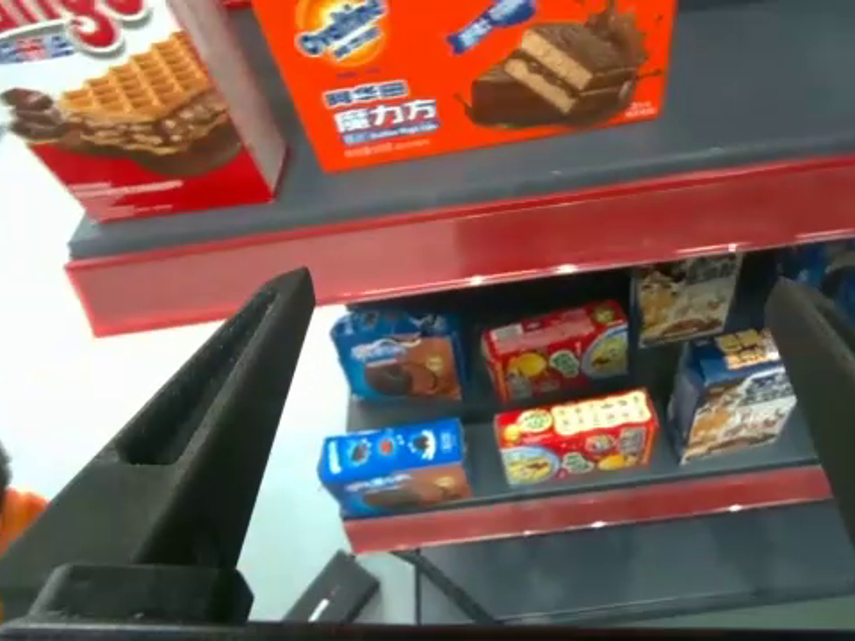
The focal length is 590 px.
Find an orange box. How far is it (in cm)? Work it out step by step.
Pixel: (458, 73)
Edges: (287, 85), (663, 85)
Size in pixels = 663 − 287 = 376 px
Real size ≈ 14.2 cm
Depth = focal length × real size ÷ size in pixels = 590 × 14.2 ÷ 376 = 22.3 cm
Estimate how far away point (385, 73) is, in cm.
20.9
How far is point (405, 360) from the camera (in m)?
0.573
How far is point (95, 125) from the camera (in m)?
0.203
